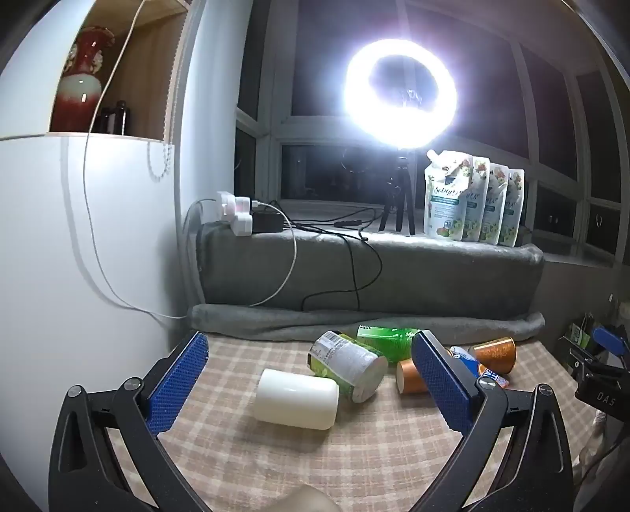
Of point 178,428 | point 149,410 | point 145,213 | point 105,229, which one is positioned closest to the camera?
point 149,410

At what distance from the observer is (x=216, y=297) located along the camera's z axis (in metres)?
0.504

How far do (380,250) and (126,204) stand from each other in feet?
1.519

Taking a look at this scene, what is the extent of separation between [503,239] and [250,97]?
1.138 m

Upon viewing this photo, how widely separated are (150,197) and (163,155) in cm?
9.3

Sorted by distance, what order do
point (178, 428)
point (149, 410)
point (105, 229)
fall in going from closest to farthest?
1. point (149, 410)
2. point (178, 428)
3. point (105, 229)

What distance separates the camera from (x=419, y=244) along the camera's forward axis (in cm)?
43.4

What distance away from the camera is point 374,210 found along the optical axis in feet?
3.862

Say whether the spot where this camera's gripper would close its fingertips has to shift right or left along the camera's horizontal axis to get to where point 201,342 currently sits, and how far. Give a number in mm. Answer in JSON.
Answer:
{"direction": "left", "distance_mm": 50}

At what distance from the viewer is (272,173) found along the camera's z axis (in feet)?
3.713

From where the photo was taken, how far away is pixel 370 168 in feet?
3.758

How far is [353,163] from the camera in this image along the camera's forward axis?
114.5 centimetres

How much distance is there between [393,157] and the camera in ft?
1.631

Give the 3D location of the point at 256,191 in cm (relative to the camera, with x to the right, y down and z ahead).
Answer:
(-26.0, -34.0, 111.7)

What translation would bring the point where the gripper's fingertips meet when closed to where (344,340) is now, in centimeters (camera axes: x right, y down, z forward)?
(5.0, 8.0, 21.0)

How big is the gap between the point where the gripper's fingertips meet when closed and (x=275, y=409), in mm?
184

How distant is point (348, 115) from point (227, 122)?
2.187ft

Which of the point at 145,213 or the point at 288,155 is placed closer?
the point at 145,213

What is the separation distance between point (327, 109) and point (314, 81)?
0.186m

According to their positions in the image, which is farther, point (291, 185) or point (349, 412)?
point (291, 185)

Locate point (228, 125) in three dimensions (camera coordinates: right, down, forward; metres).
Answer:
(-0.251, -0.420, 0.628)

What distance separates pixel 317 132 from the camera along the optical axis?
105.9 centimetres

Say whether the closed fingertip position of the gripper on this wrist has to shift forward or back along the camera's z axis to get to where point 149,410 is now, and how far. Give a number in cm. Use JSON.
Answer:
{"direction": "back", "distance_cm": 7.6}

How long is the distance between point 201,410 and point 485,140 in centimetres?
161.2

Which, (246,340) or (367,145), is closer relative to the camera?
(246,340)

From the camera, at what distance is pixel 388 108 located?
0.446 metres

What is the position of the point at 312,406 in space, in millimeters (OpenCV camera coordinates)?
(3, 167, 245)
